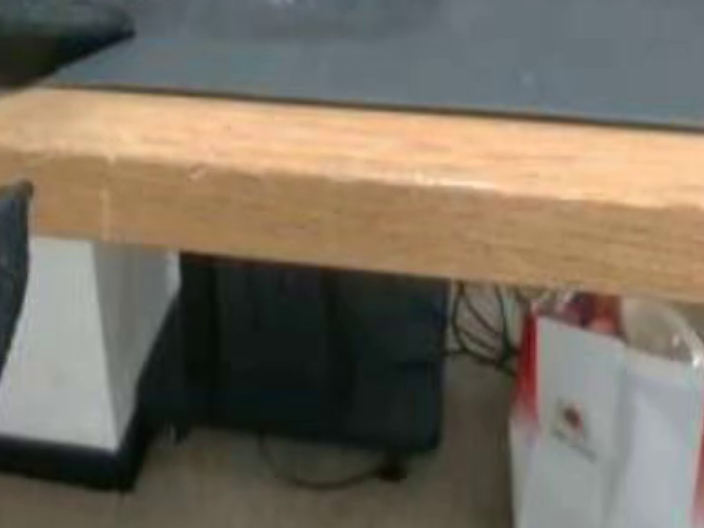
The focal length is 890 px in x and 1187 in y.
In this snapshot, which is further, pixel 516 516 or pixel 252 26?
pixel 516 516

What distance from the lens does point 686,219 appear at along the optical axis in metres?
0.221

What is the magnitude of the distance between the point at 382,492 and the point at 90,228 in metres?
1.046

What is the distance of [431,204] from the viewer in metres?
0.230

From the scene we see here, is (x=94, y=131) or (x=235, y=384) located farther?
(x=235, y=384)

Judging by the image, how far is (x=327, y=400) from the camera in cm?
128.9

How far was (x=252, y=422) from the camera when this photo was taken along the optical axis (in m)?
1.279

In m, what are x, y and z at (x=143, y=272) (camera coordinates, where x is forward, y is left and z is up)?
(1.295, 0.303, -0.009)

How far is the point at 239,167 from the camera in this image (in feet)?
0.771

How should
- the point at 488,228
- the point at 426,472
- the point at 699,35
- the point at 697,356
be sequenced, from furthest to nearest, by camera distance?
the point at 426,472 > the point at 697,356 > the point at 699,35 > the point at 488,228

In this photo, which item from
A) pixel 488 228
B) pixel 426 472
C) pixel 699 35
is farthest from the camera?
pixel 426 472

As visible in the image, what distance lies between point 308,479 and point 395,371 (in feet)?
0.565

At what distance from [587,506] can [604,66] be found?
875mm

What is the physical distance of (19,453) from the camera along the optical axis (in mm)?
1259

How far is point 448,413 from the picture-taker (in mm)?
1354

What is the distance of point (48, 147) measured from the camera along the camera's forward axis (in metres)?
0.243

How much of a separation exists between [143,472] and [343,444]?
0.289 meters

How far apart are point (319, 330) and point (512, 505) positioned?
343 millimetres

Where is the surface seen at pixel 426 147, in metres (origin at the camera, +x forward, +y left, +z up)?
(0.242, -0.020, 0.024)

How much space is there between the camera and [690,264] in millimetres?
225

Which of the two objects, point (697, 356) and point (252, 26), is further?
point (697, 356)

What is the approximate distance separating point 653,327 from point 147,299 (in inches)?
27.83

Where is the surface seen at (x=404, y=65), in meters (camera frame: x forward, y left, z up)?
(0.276, -0.016, 0.046)
